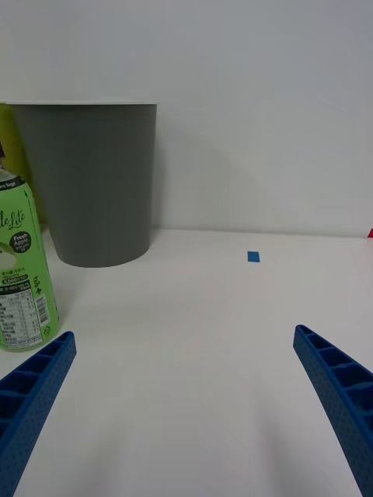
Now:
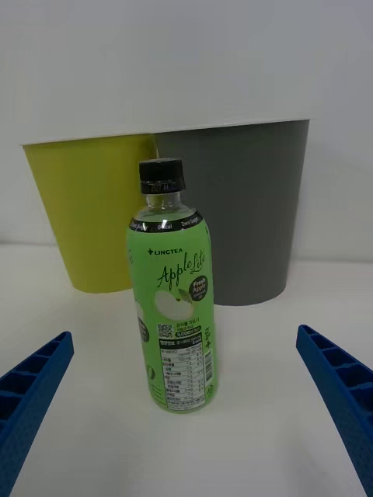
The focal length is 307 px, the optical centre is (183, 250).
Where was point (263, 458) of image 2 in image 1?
[79, 376]
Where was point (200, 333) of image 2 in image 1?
[27, 281]
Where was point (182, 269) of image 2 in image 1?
[0, 225]
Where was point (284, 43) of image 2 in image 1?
[144, 31]
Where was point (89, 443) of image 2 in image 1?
out of view
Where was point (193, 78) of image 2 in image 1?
[62, 51]
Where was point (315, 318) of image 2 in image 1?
[162, 275]
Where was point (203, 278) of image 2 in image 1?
[25, 233]
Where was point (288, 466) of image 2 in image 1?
[97, 378]
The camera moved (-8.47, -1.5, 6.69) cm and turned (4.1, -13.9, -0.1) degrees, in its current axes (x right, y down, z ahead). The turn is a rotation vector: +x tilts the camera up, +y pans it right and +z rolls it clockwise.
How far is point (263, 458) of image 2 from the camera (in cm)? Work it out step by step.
Match in image 1: (79, 376)
Lens distortion: too large to triangulate
Estimated depth ≈ 21.8 cm
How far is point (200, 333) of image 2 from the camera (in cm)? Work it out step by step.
Match in image 1: (27, 281)
Lens distortion: small
With the camera's turn undone = (27, 281) rotated by (-4.1, 13.9, 0.1) degrees = (111, 300)
Disparity in x = 111 - 200 = -89 px
Pixels from centre = 111 - 183 = -72 px
Depth = (focal length * move right - pixels from centre * move ahead) / disparity = (307 * (-8.47) - (-72) * 6.69) / (-89) = (-2600.29 - (-481.68)) / (-89) = -2118.61 / (-89) = 23.8 cm
